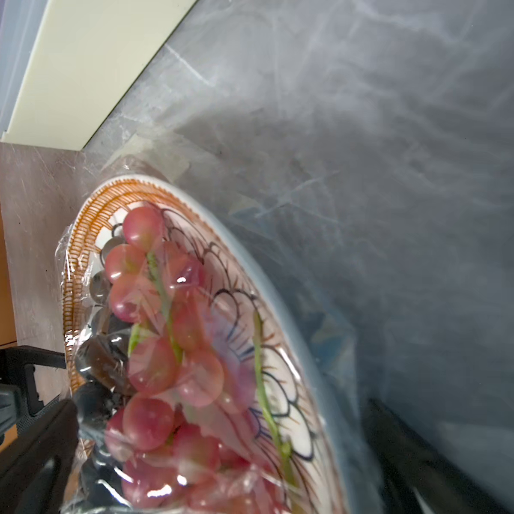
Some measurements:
Before approaching the plate at 305,407, how far must I move horizontally and vertically to be lined up?
2.1 centimetres to the right; 2.5 centimetres up.
